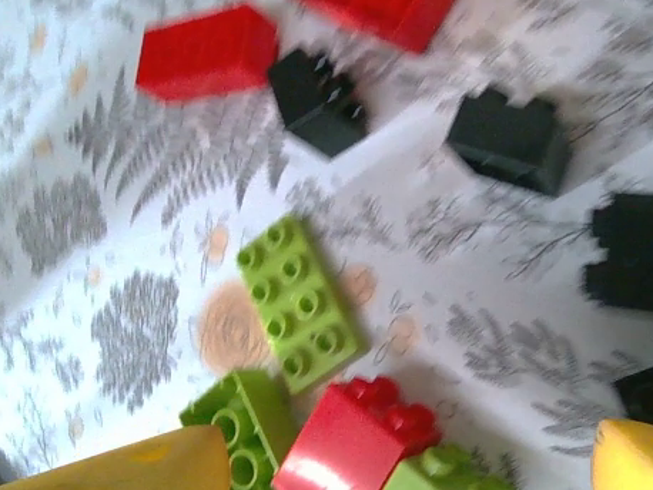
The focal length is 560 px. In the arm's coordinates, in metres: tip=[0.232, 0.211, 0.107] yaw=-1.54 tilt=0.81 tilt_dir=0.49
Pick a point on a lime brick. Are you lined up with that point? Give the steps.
Lime brick: pixel (315, 335)
Where the gripper would land if lowered vertically: (532, 422)
Gap right in the picture ≈ -0.071 m
Gap up in the picture ≈ 0.030 m
Picture right, in the arm's axes = (cos(yaw), sin(yaw)) = (cos(-1.54), sin(-1.54)) = (0.031, -1.000)
Picture up, in the arm's axes = (-sin(yaw), cos(yaw)) = (1.000, 0.031)
Move = gap right × picture right + gap up × picture up = -0.071 × (0.031, -1.000) + 0.030 × (1.000, 0.031) = (0.028, 0.072) m
Goal = tip + move = (0.232, 0.211) + (0.028, 0.072) = (0.260, 0.283) m
Length of the move = √(0.028² + 0.072²) = 0.077 m
Lined up (within 0.02 m)? 0.077 ≥ 0.02, so no
